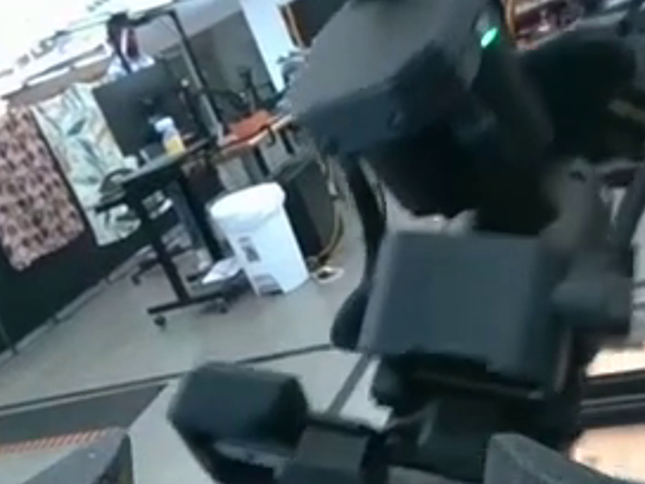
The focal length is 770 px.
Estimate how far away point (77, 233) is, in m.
5.876
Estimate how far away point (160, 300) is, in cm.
541.7
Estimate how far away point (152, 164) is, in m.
4.676
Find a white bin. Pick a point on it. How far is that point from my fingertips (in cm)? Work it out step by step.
Where the fingertips would meet: at (312, 467), depth ≈ 11.0 cm
White bin: at (254, 236), depth ≈ 449.3 cm
Forward = object depth − fingertip depth = 449.3 − 11.0 = 438.3 cm
Right of the fingertips ≈ 6.9 cm
Down from the fingertips ≈ -58.1 cm
Total distance = √(forward² + right² + down²) = √(438.3² + 6.9² + (-58.1)²) = 442.2 cm
